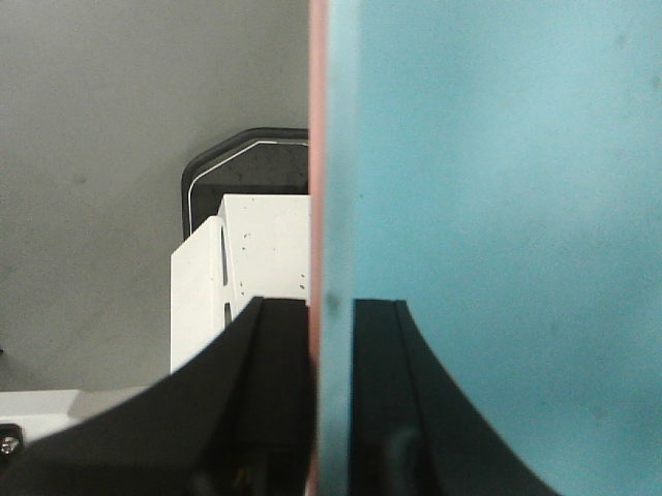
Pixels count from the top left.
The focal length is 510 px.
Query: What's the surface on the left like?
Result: It's a plain gray surface with a few small dark specks.
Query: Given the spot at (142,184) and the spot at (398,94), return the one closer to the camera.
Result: The spot at (398,94).
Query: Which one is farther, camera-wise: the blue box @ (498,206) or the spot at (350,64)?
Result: The blue box @ (498,206).
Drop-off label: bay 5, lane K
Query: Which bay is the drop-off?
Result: The drop-off is bay 5.
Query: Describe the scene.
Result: A pink and light blue upright edge divides the view, with a plain pale blue area on its right. On its left are a gray surface and a white object with a black rounded piece behind it. Dark gripper parts show at the bottom.
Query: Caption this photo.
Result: A dark gripper reaches in beside a pale blue surface, with a white object and a gray area to the left.
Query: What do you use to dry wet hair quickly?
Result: A hair dryer.
